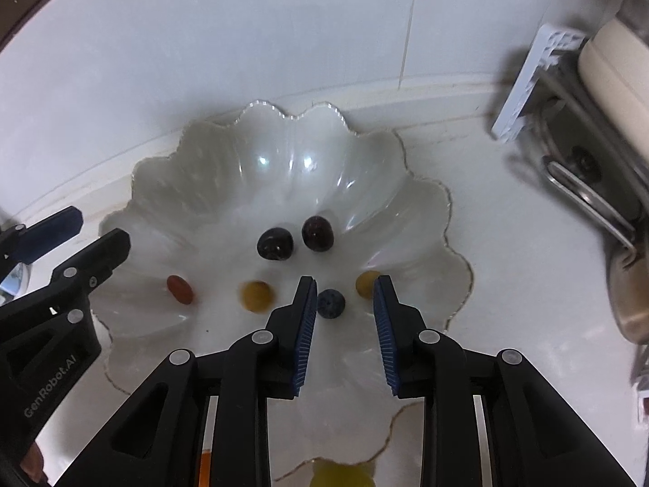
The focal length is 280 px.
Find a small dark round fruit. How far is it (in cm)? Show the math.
Location: (276, 242)
Opposite edges: (275, 227), (275, 260)
Span in pixels = 260 - 227 = 33 px
Physical span: about 2.6 cm
Distance = focal length * physical span / span in pixels = 280 * 2.6 / 33 = 22.1 cm
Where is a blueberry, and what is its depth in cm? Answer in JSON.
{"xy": [331, 304], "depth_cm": 19.8}
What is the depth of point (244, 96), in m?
0.235
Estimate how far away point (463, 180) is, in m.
0.283
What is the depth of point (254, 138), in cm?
24.0
